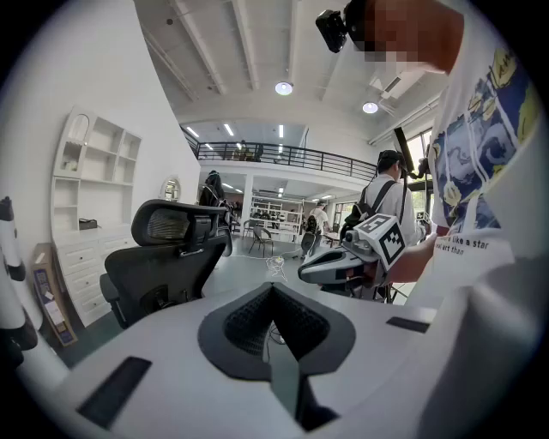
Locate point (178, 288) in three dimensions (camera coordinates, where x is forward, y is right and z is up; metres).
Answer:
(0.500, -0.455, -0.342)

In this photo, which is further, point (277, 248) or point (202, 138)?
point (202, 138)

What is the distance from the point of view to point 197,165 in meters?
2.82

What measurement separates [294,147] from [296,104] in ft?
6.89

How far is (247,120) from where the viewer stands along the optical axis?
4932 millimetres

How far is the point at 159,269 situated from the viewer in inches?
14.12

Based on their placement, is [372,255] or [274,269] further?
[274,269]

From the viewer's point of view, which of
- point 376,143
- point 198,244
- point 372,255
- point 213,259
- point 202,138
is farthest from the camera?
point 202,138

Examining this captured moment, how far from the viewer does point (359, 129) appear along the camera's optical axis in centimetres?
445.9

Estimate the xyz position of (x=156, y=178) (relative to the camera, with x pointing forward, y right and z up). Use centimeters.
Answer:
(165.9, -192.0, 65.5)

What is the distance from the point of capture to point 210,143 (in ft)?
16.28

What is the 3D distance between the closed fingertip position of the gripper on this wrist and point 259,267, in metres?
2.50

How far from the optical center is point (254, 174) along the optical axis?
4609mm

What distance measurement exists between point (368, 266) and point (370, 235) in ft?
0.18

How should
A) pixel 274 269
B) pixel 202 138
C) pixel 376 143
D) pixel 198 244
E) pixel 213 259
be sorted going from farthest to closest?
pixel 202 138
pixel 376 143
pixel 274 269
pixel 213 259
pixel 198 244

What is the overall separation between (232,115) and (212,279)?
6314 mm

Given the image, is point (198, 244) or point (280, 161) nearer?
point (198, 244)

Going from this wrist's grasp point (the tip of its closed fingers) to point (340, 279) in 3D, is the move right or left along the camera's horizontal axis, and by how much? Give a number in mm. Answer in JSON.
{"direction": "right", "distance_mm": 108}

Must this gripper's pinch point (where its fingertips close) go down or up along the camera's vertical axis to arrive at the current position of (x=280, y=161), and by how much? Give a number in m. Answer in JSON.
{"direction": "up", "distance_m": 2.358}

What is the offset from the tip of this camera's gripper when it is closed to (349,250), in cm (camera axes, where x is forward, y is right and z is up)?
(11.9, 14.4, -1.1)

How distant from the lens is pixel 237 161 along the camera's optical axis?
4.59 m

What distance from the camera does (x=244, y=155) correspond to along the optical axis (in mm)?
5047

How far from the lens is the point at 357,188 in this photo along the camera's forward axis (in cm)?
441.9

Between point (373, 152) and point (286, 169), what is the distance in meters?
4.30

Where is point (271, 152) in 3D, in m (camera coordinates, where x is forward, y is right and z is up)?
(4.991, -0.051, 2.738)

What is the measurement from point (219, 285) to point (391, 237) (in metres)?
1.98

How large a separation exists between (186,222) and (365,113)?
7453 mm
